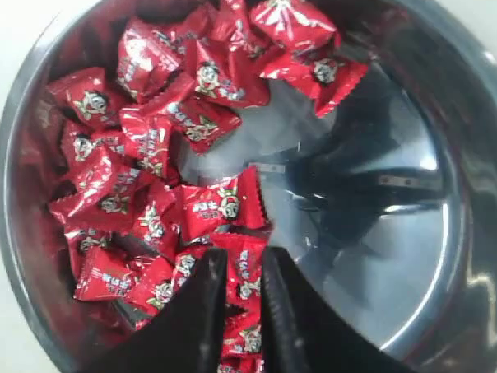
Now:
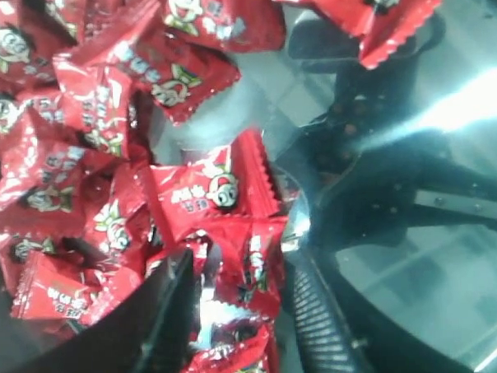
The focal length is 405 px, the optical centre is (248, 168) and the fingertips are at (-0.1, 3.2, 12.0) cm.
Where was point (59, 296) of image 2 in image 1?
[111, 280]
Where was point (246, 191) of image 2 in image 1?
[244, 209]
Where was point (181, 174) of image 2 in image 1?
[202, 193]
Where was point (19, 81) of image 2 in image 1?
[95, 126]
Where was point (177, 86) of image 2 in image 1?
[202, 129]
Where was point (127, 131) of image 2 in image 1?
[167, 158]
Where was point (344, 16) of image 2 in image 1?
[303, 88]
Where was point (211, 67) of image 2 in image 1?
[222, 116]
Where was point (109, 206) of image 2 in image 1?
[150, 209]
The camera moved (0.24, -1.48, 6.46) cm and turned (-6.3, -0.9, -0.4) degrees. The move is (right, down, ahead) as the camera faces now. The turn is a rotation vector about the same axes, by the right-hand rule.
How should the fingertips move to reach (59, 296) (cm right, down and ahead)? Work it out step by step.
Match in image 1: (111, 280)
Lens distortion: small
Corrected for the turn = (111, 280) rotated by (6.3, 0.9, 0.4) degrees = (121, 232)
Parallax in y = 232 − 296 = -64 px
Pixels from centre = 232 − 168 = 64 px
Depth = (focal length × move down − pixels from centre × move ahead) ÷ parallax = (405 × (-1.48) − 64 × 6.46) ÷ (-64) = (-599.4 − 413.44) ÷ (-64) = -1012.84 ÷ (-64) = 15.8 cm
Right of the camera = (x − centre x) × depth ÷ focal length = (59 − 248) × 15.8 ÷ 405 = -7.4 cm
Down from the camera = (y − centre y) × depth ÷ focal length = (296 − 168) × 15.8 ÷ 405 = 5.0 cm
From the fingertips = (right, down, depth) − fingertips = (-7.4, 5.0, 15.8) − (-0.1, 3.2, 12.0) = (-7.3, 1.8, 3.8) cm
Between the fingers? no
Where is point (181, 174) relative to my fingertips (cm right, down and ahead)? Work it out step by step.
Match in image 1: (202, 193)
Lens distortion: small
Corrected for the turn = (202, 193) rotated by (6.3, 0.9, 0.4) degrees = (208, 148)
Parallax in x = 208 − 181 = 27 px
Pixels from centre = 208 − 248 = -40 px
Depth = (focal length × move right − pixels from centre × move ahead) ÷ parallax = (405 × 0.24 − (-40) × 6.46) ÷ 27 = (97.2 − (-258.4)) ÷ 27 = 355.6 ÷ 27 = 13.2 cm
Right of the camera = (x − centre x) × depth ÷ focal length = (181 − 248) × 13.2 ÷ 405 = -2.2 cm
Down from the camera = (y − centre y) × depth ÷ focal length = (174 − 168) × 13.2 ÷ 405 = 0.2 cm
From the fingertips = (right, down, depth) − fingertips = (-2.2, 0.2, 13.2) − (-0.1, 3.2, 12.0) = (-2.1, -3.0, 1.2) cm
Between the fingers? no
